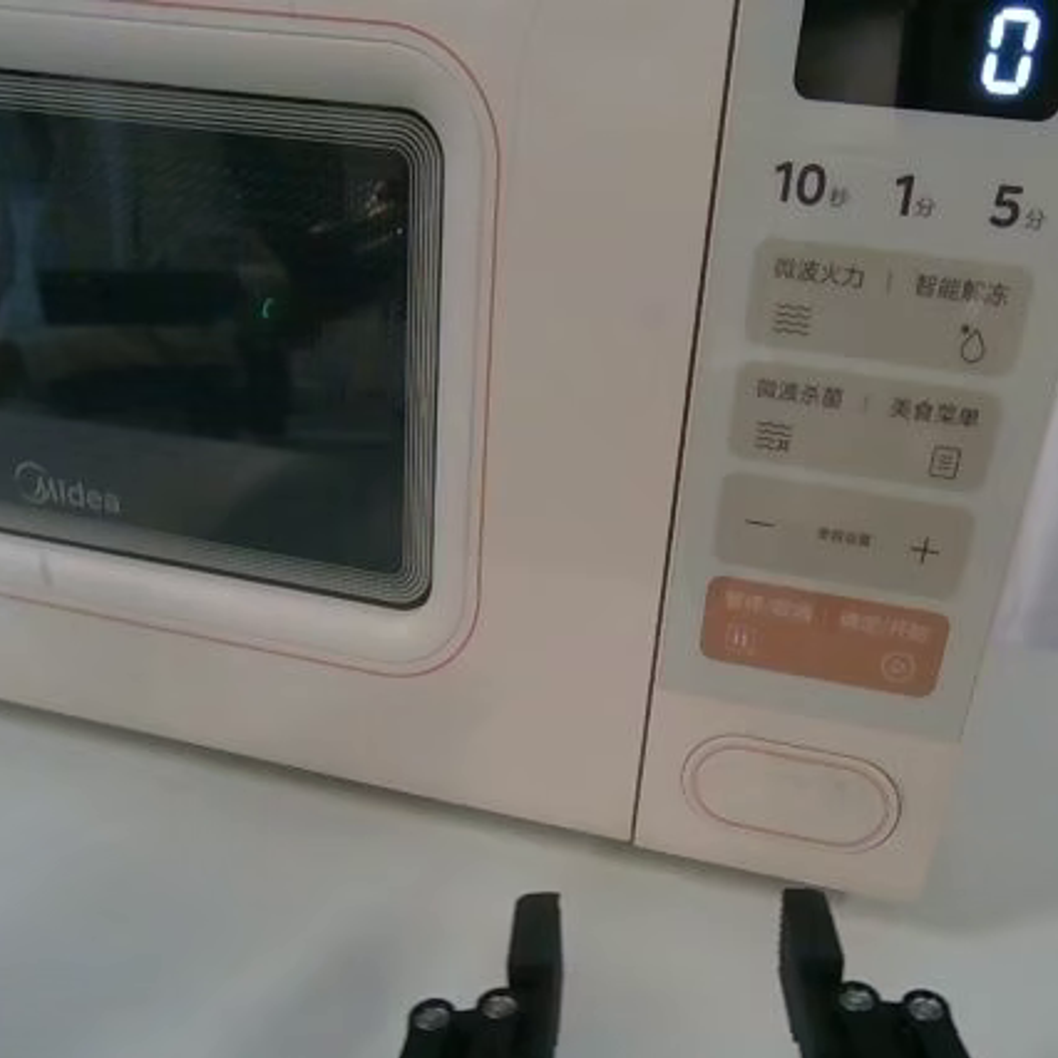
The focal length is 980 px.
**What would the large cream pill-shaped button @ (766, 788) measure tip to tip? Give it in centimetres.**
It's about 5.7 centimetres long.

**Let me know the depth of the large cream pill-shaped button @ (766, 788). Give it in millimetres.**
About 263 millimetres.

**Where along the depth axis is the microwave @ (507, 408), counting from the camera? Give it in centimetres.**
24.0 centimetres.

